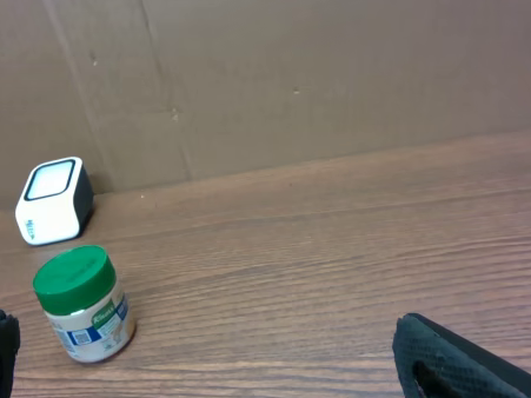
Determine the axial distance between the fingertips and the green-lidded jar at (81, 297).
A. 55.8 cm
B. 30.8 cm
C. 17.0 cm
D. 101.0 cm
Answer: C.
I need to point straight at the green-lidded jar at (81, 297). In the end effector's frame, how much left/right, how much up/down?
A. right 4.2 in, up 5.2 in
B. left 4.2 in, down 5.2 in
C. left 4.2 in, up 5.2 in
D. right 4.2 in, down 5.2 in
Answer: B.
